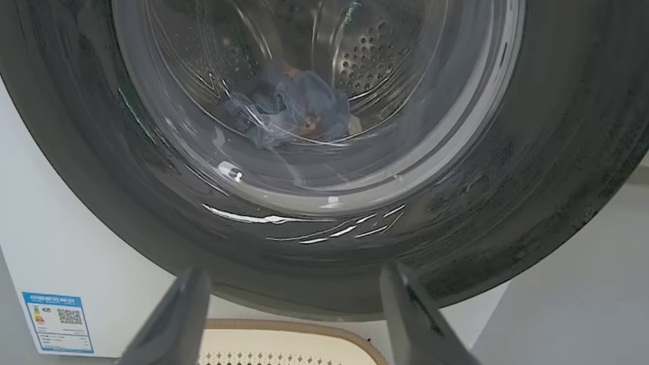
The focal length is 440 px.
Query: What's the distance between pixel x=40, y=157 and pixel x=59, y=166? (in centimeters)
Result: 4.6 centimeters.
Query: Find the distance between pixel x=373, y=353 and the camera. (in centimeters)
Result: 48.4 centimeters.
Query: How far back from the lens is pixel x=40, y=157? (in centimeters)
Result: 39.3 centimeters.
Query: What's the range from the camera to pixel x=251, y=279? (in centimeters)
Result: 41.0 centimeters.
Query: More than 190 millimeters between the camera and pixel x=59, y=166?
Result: Yep.
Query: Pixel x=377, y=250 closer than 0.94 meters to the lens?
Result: Yep.
